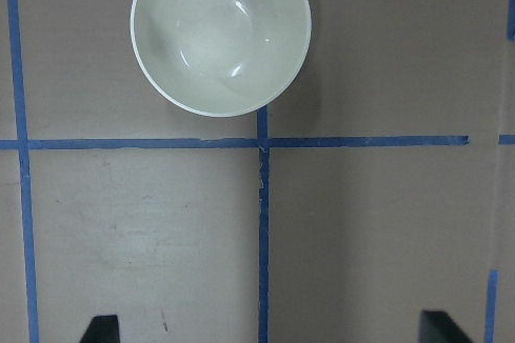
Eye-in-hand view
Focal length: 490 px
**Question:** Determine the lateral and vertical displacement of the end effector required to align it with the bowl at [221, 24] in the end effector's frame.
**Answer:** Left: 0.021 meters, then up: 0.141 meters

**Question:** What's the range from the camera to the bowl at [221, 24]?
**Answer:** About 0.476 meters

